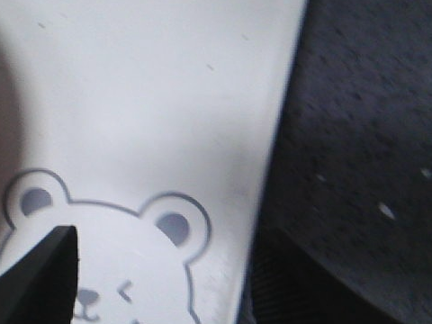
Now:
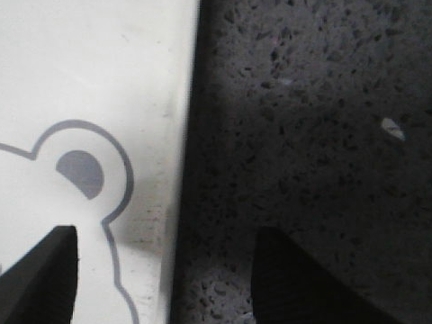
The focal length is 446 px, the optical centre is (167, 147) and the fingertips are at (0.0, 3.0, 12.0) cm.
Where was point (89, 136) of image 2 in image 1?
[183, 203]
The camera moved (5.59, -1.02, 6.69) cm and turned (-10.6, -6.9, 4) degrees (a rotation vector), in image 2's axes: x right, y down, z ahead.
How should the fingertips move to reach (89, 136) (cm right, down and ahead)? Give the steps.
In image 1: (183, 203)
Lens distortion: small
Without the rotation = (183, 203) rotated by (10.6, 6.9, -4) degrees = (238, 117)
Shift in x = 238 - 89 = 149 px
Pixels from centre = 238 - 167 = 71 px
Depth = (focal length * move right - pixels from centre * move ahead) / shift = (446 * 5.59 - 71 * 6.69) / 149 = (2493.14 - 474.99) / 149 = 2018.15 / 149 = 13.5 cm
Right of the camera = (x - centre x) * depth / focal length = (89 - 167) * 13.5 / 446 = -2.4 cm
Down from the camera = (y - centre y) * depth / focal length = (136 - 147) * 13.5 / 446 = -0.3 cm
Offset = (right, down, depth) - fingertips = (-2.4, -0.3, 13.5) - (0.0, 3.0, 12.0) = (-2.4, -3.3, 1.5) cm
Between the fingers? no
